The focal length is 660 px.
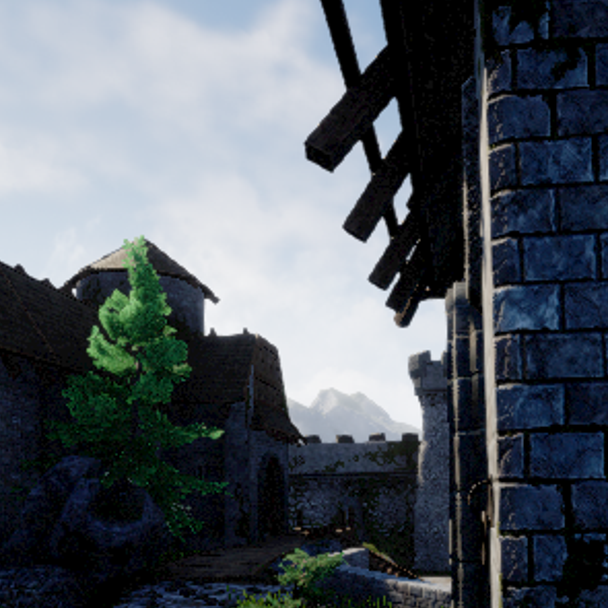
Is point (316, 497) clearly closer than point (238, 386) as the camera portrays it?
No

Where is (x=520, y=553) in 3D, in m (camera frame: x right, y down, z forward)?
(0.78, 0.90, 2.19)

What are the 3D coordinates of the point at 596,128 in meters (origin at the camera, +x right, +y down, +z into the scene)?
(1.12, -0.65, 2.55)

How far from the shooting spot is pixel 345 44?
13.4 feet

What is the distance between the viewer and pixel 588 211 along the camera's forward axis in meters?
2.47

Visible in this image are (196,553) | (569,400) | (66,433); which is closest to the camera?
(569,400)

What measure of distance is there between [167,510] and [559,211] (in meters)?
17.7

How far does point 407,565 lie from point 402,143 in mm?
51231

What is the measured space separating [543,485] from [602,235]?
96 cm

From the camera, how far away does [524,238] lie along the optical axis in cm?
250

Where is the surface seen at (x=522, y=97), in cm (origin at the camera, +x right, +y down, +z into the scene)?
(85, -77, 265)

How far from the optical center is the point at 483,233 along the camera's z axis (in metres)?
3.25

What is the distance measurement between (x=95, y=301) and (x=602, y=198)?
30174mm

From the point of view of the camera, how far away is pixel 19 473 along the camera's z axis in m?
18.6

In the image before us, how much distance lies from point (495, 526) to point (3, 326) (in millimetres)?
18340

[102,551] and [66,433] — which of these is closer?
[102,551]

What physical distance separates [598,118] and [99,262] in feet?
101

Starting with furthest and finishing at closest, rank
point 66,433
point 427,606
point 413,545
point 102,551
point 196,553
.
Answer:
point 413,545
point 196,553
point 66,433
point 102,551
point 427,606

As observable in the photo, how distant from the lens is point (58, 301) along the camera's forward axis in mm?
23588

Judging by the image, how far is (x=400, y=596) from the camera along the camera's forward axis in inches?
412

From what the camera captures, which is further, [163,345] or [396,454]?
[396,454]

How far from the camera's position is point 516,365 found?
7.81 feet

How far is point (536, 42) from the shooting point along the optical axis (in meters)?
2.70
